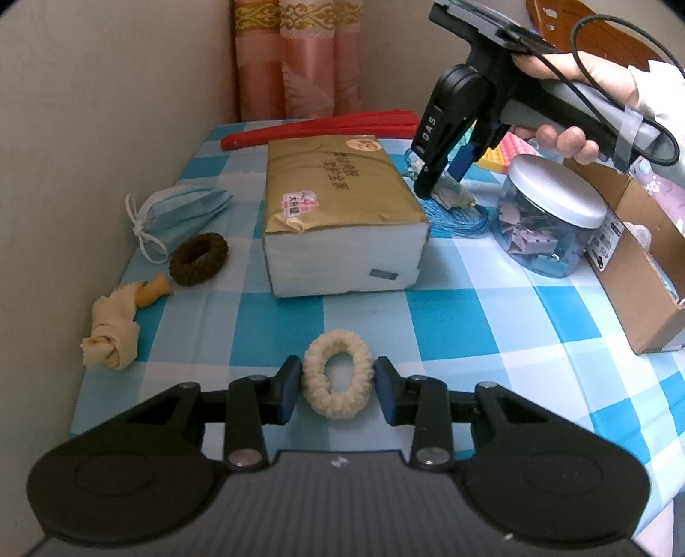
<question>Should the photographer's focus distance for the sachet at x=452, y=193 be set farther or nearer compared with that for the cream scrunchie?</question>
<answer>farther</answer>
<question>Which way do you tap the blue face mask, left or right in this view, to open the gap between it and the cream scrunchie?</question>
<answer>left</answer>
<question>For someone opposite the camera, to bring the sachet at x=452, y=193 closer to the gold tissue pack, should I say move it to your right or left?</question>
<answer>right</answer>
<question>Would swinging the camera left bring the knotted yellow cloth at x=114, y=334 closer to the middle of the image?</question>
<answer>yes</answer>
<question>To carry something from the sachet at x=452, y=193 over to the gold tissue pack, which direction in the camera image does the arm travel, right or left?</question>
<answer>left</answer>
<question>If the image is read out row by row starting from the top, is the cream scrunchie reached after the gold tissue pack?</question>
<answer>yes</answer>
